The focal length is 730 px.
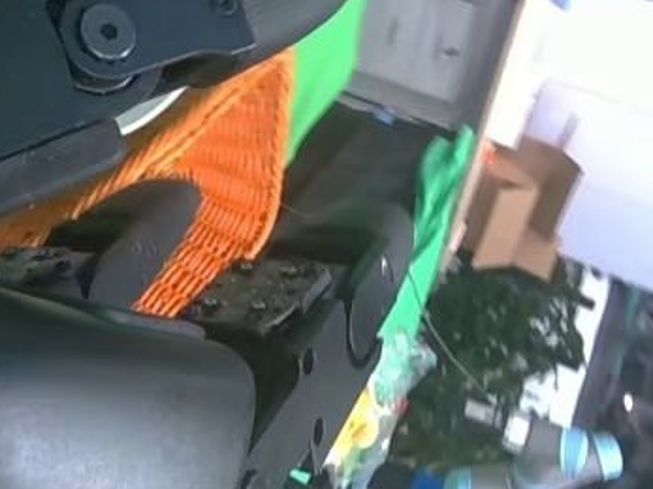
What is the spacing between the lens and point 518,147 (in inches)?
95.86

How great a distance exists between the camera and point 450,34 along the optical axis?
7.207 ft

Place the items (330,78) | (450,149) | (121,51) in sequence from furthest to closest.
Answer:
(450,149) → (330,78) → (121,51)

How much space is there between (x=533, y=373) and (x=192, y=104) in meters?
4.28

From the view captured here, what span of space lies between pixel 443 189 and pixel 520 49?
93.0 cm

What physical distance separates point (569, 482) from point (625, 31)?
1.47m

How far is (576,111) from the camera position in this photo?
242.0 cm

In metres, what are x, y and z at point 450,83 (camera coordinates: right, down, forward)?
(0.385, -0.503, 2.286)

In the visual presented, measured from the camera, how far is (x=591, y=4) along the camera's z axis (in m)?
2.19

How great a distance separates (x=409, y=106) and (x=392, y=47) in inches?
7.91

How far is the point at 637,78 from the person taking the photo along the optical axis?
7.502 ft

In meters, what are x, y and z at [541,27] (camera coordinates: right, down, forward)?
(0.636, -0.648, 2.183)

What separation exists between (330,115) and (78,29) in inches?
53.29

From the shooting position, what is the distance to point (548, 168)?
2418 mm

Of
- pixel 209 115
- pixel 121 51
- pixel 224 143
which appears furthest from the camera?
pixel 224 143

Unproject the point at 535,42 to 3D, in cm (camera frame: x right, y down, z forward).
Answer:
(62.9, -61.3, 222.0)

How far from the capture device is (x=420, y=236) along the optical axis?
51.78 inches

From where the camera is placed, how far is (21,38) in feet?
0.24

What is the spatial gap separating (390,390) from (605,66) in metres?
1.57

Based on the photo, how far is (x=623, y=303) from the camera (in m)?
4.42

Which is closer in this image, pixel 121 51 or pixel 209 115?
pixel 121 51
